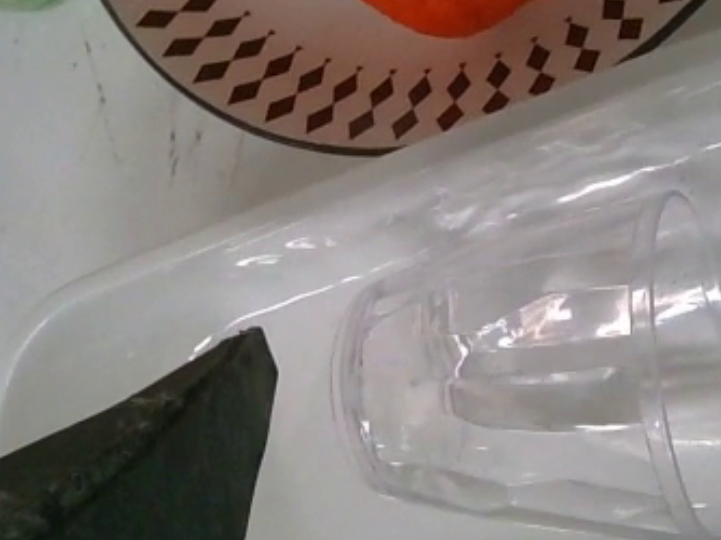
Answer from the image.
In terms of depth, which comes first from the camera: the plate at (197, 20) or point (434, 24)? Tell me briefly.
The closer one is point (434, 24).

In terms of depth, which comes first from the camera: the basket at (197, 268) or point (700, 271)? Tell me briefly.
The closer one is point (700, 271).

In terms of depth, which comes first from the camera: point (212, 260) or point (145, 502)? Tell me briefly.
The closer one is point (145, 502).

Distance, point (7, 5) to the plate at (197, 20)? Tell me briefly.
Estimated: 7.9 cm.

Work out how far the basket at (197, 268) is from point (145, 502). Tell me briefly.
My estimate is 17.0 cm.

